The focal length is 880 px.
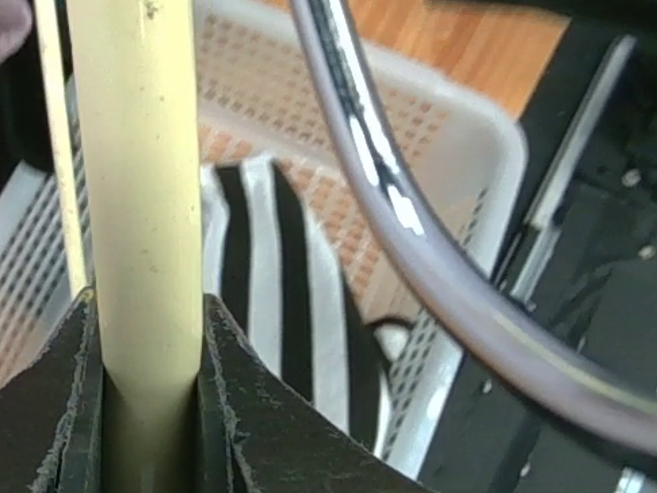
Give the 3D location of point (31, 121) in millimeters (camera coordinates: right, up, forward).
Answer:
(-142, 60, 403)

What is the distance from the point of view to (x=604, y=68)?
703 millimetres

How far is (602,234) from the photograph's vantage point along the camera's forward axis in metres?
0.658

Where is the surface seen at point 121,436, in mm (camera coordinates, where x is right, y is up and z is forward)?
(-24, -22, 102)

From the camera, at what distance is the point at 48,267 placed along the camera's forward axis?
1.777ft

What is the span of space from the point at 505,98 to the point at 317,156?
0.511 feet

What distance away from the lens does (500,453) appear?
59.7 cm

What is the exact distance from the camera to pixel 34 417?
0.281 ft

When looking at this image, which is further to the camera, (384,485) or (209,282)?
(209,282)

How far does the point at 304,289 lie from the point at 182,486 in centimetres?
44.2

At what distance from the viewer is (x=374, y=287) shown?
611mm

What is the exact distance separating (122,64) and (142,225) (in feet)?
0.058

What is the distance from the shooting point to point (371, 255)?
61.7 cm

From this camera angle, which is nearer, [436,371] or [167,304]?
[167,304]

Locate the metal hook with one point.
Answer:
(356, 153)

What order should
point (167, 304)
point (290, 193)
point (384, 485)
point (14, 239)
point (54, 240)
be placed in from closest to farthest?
1. point (384, 485)
2. point (167, 304)
3. point (14, 239)
4. point (54, 240)
5. point (290, 193)

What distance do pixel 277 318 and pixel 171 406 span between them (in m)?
0.434

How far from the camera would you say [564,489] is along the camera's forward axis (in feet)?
1.958

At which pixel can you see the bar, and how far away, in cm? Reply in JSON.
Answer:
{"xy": [129, 111], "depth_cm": 8.5}
